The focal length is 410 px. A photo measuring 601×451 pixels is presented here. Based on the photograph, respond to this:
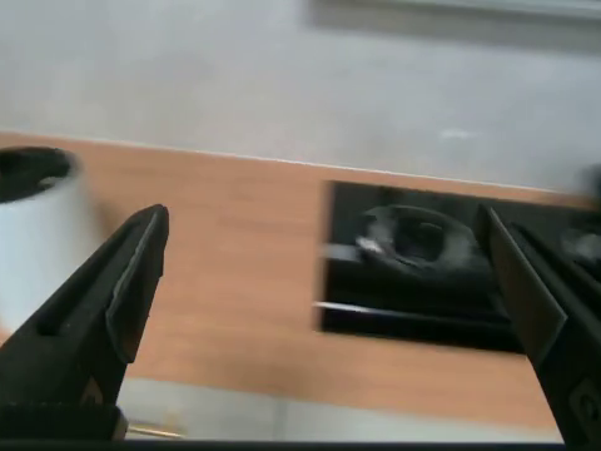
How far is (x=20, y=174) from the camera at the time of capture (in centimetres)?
46.8

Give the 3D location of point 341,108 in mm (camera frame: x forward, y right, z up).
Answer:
(857, 84, 245)

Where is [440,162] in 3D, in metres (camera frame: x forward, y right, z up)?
(0.922, 0.312, 0.142)

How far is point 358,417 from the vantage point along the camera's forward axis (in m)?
0.511

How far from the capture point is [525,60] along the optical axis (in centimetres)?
77.5

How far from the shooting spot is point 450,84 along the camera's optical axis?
2.665ft

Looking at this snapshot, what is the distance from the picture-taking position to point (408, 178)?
3.037ft

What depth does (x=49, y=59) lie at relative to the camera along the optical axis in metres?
0.844

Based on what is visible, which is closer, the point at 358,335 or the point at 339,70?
the point at 358,335

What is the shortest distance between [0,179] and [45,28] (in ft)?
1.709

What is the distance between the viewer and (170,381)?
19.28 inches

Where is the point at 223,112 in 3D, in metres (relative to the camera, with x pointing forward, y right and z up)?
(0.885, -0.168, 0.246)

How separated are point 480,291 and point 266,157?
1.752 ft

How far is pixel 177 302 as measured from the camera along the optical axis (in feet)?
1.902

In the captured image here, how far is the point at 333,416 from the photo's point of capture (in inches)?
20.40

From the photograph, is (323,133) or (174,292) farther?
(323,133)

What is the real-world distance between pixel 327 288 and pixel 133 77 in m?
0.609

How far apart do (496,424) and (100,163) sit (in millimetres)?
832

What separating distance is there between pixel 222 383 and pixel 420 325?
29.0 cm

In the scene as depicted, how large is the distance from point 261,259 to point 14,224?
342 mm

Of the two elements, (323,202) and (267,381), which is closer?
(267,381)
